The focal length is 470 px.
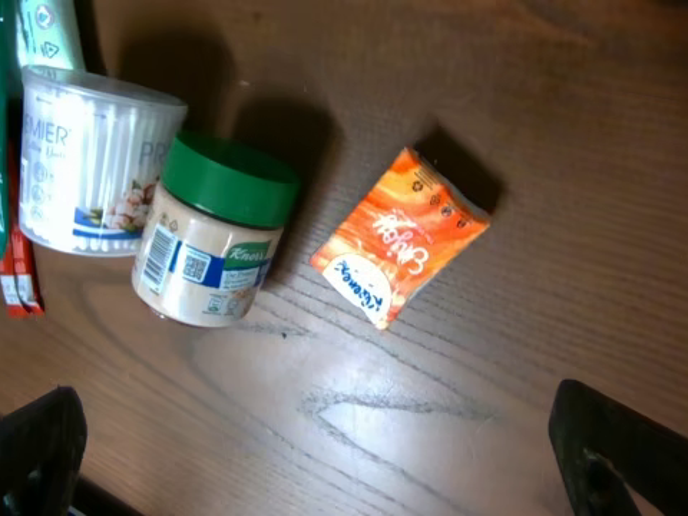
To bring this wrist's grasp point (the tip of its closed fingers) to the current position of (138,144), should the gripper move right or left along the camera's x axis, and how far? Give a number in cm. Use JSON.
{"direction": "left", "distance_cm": 9.2}

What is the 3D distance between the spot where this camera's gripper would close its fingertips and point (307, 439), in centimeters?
20.9

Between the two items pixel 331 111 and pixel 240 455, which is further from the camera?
pixel 240 455

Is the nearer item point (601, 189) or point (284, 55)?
point (601, 189)

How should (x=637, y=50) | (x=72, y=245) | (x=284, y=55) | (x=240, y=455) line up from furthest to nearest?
(x=240, y=455)
(x=284, y=55)
(x=72, y=245)
(x=637, y=50)

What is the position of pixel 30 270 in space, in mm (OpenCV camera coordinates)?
(-232, 9, 326)

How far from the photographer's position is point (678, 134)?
20.3cm

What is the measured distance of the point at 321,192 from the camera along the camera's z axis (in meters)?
0.253

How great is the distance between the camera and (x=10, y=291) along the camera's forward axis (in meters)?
0.329

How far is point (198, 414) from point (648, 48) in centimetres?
31.7

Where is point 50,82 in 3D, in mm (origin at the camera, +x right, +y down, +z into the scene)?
(-133, -80, 200)

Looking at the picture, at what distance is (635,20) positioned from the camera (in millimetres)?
200

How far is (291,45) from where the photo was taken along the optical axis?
241 millimetres

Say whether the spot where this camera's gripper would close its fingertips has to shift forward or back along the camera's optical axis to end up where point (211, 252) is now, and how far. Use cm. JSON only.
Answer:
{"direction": "forward", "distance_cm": 11.4}

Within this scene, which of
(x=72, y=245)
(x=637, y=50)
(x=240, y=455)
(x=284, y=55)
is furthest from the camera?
(x=240, y=455)

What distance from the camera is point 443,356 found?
252 millimetres

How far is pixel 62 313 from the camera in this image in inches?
12.99

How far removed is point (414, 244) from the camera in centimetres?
21.0

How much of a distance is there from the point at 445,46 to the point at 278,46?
86mm

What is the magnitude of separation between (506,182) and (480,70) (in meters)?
0.053

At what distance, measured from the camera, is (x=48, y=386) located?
351mm

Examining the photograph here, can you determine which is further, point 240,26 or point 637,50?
point 240,26

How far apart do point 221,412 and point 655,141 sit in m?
0.280

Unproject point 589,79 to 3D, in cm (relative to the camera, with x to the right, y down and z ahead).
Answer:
(10.6, -7.7, 20.8)

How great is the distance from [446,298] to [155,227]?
0.149 metres

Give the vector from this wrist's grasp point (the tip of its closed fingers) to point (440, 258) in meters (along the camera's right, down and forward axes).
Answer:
(0.050, -0.034, 0.115)

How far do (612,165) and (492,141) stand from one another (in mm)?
52
